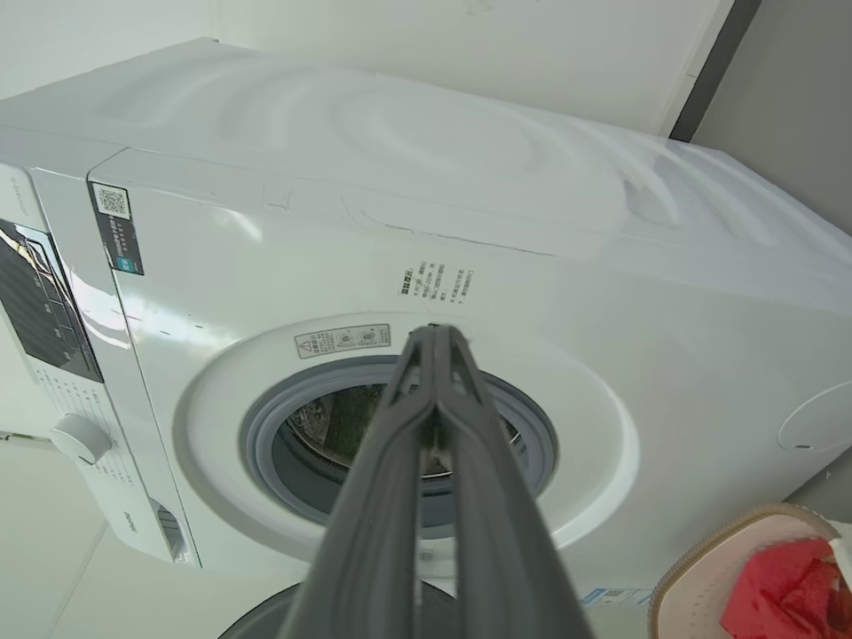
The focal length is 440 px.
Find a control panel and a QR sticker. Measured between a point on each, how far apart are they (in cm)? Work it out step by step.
Control panel: pixel (29, 293), depth ~ 33.7 cm
QR sticker: pixel (116, 227), depth ~ 28.8 cm
Difference across the image ~ 11.6 cm
Depth difference = 33.7 - 28.8 = 4.9 cm
Distance = sqrt(difference across the image**2 + depth difference**2) = sqrt(11.6**2 + 4.9**2) = 12.6 cm
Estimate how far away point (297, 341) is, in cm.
37.2
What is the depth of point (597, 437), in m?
0.46
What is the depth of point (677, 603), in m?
0.52
